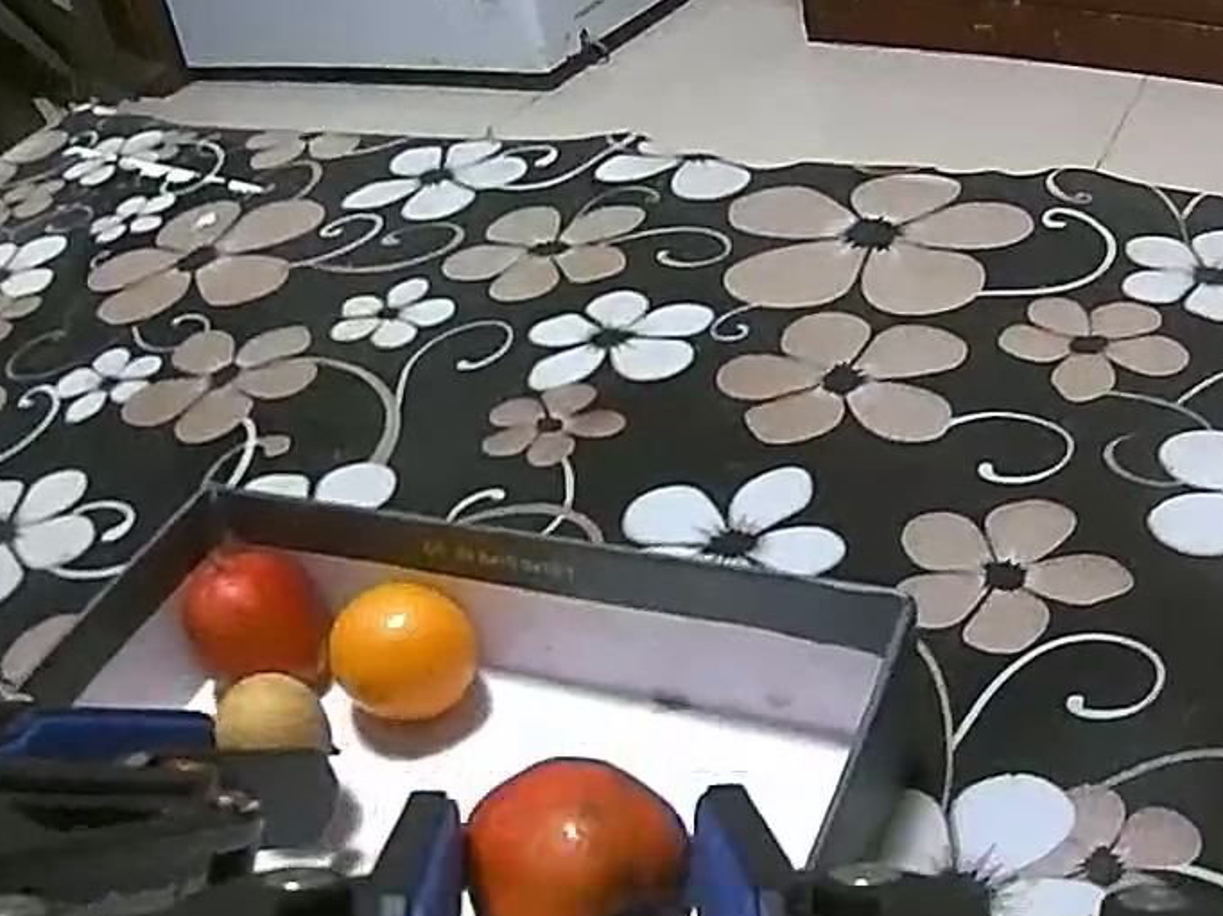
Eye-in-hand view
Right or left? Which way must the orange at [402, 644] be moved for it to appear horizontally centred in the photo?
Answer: right
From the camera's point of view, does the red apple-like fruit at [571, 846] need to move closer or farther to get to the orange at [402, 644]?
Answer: farther
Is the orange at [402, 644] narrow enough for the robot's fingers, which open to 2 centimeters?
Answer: no
